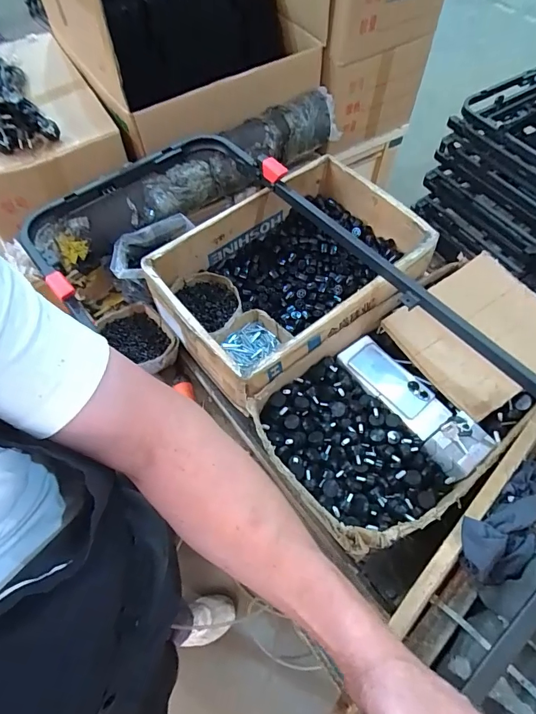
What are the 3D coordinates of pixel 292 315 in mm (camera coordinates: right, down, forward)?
(54, -92, 912)

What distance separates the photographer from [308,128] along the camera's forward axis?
108.4cm

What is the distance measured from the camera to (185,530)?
36.8 centimetres

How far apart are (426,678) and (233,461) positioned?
0.209m

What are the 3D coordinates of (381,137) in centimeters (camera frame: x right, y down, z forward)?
(35.2, -68.2, 129.4)

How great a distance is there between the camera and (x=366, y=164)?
1366 millimetres

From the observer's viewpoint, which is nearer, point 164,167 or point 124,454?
point 124,454

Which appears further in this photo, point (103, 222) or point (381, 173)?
point (381, 173)

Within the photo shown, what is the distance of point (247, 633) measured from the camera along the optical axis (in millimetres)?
1199

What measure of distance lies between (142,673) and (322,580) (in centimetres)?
25.6

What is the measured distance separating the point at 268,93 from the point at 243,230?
0.403 meters

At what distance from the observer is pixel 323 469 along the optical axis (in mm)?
724

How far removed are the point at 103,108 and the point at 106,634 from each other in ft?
3.509

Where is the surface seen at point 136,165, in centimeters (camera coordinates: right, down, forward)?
(-29.0, -42.0, 91.7)

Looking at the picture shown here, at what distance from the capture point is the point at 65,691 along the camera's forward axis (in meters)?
0.303

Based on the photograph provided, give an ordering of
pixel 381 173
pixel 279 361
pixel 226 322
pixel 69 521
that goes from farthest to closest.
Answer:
pixel 381 173 → pixel 226 322 → pixel 279 361 → pixel 69 521

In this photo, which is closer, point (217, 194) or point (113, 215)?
point (113, 215)

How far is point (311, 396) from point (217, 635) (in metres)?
0.862

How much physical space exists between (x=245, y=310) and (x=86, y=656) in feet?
2.176

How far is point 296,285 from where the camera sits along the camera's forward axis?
958 millimetres

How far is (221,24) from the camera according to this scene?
107.7 cm

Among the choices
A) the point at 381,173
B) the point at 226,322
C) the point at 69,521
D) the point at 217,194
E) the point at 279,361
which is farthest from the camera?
the point at 381,173

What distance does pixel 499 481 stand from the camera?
0.607 meters
